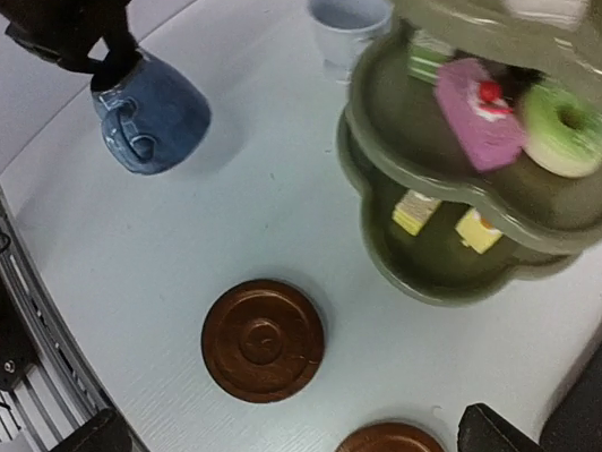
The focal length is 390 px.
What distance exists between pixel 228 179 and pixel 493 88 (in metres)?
0.28

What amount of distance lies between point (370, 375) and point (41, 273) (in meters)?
0.38

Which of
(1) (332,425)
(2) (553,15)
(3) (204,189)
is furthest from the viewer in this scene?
(3) (204,189)

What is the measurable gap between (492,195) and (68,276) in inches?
16.41

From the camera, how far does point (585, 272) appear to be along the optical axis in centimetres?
31.5

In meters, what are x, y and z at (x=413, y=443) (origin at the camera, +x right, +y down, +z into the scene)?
(0.094, 0.180, 0.280)

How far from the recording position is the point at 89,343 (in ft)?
1.15

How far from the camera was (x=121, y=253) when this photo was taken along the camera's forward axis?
1.251 feet

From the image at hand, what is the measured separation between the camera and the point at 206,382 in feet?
1.07

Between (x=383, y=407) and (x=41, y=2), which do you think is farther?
(x=383, y=407)

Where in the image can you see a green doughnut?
(562,129)

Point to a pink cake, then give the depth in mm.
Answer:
(472, 113), 203 mm

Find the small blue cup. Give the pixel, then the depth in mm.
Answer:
(152, 116), 272 mm

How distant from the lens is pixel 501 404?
0.29 m

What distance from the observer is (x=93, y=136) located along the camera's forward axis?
1.454ft

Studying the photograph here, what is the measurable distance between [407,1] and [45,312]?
44.6 centimetres

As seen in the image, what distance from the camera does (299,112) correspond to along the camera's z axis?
41.2 centimetres

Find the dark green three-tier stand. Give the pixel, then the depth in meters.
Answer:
(484,207), 0.213 meters

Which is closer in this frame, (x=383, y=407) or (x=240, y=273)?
(x=383, y=407)

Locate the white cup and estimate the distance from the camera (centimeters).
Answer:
(349, 10), 37.4 centimeters

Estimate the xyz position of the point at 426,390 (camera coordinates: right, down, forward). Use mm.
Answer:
(108, 140, 303)

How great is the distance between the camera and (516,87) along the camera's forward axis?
0.720 ft
